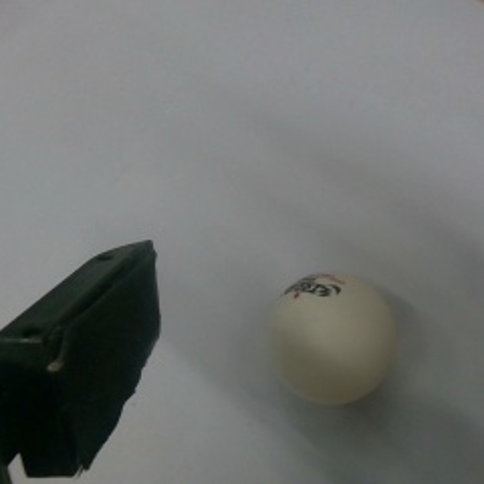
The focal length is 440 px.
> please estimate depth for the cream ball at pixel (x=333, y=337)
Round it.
About 0.12 m
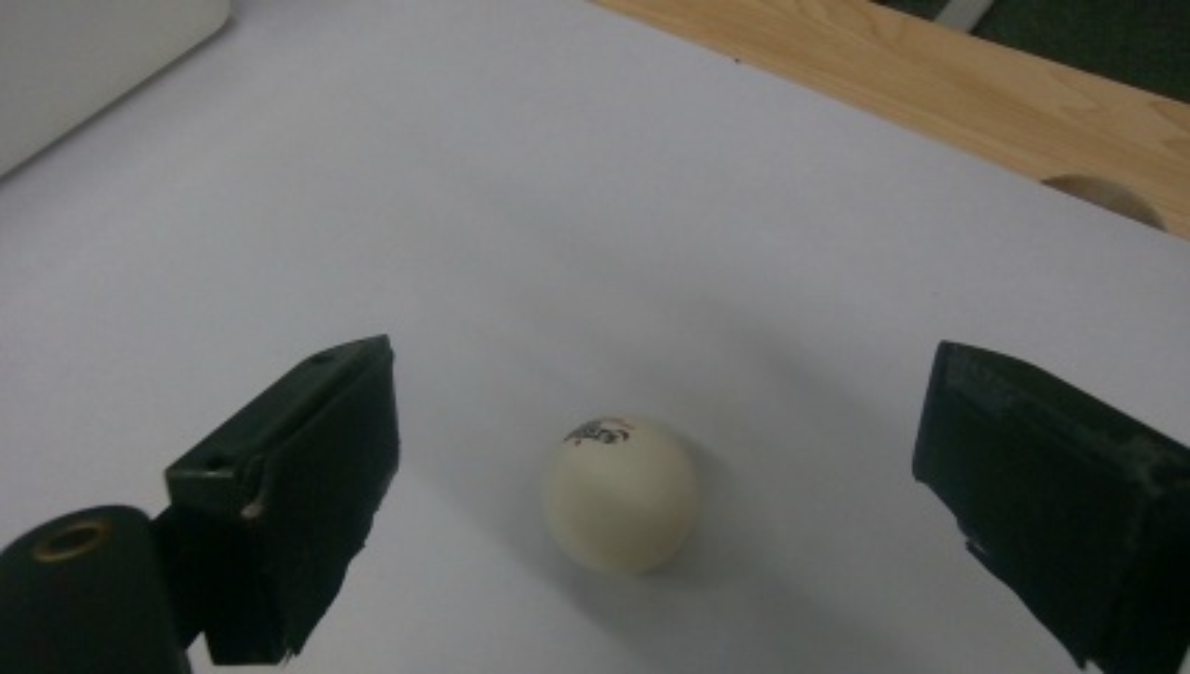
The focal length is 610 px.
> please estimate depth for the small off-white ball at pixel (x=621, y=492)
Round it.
About 0.14 m
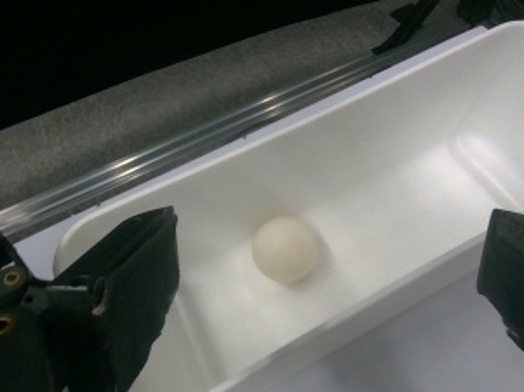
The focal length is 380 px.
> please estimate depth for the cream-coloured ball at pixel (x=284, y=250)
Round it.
About 0.24 m
